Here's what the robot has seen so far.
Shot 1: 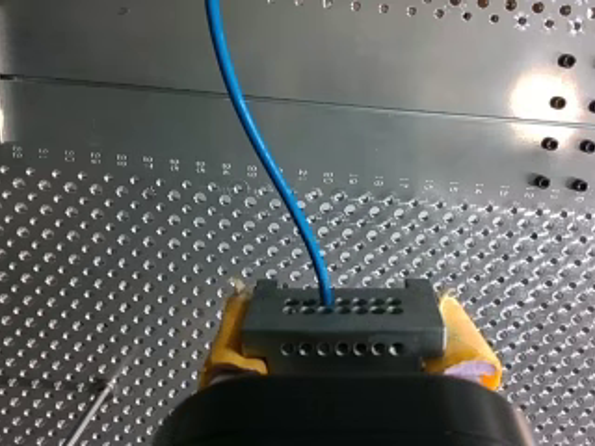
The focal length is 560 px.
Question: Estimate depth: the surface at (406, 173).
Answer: roughly 0.435 meters

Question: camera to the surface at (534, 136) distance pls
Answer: roughly 0.421 meters

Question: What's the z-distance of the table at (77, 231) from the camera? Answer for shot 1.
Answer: roughly 0.463 meters

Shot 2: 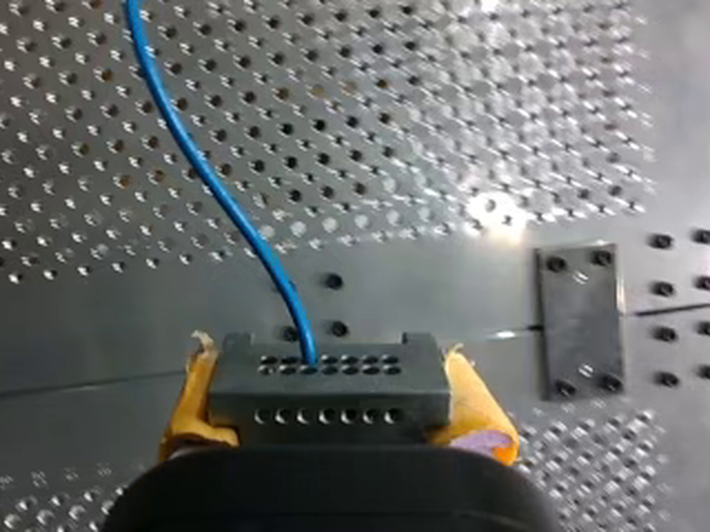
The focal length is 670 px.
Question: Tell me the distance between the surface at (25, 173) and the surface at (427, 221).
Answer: roughly 0.240 meters

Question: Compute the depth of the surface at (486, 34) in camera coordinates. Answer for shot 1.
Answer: roughly 0.403 meters

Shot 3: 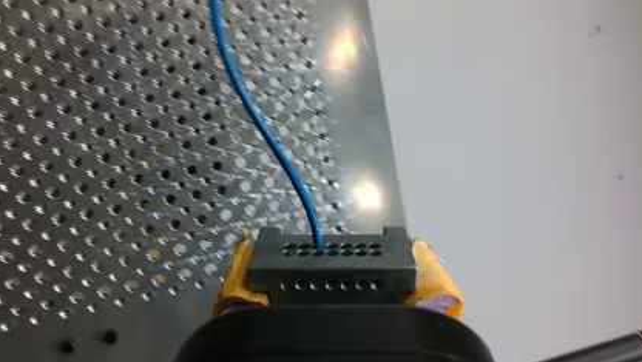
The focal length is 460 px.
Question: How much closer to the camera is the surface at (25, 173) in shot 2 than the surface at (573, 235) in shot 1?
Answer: 0.061 meters

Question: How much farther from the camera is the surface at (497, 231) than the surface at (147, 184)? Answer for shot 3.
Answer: roughly 0.100 meters

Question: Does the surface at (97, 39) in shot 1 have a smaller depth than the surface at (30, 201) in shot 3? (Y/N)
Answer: N

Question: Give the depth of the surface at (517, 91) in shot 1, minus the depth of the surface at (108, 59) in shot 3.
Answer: 0.055 meters

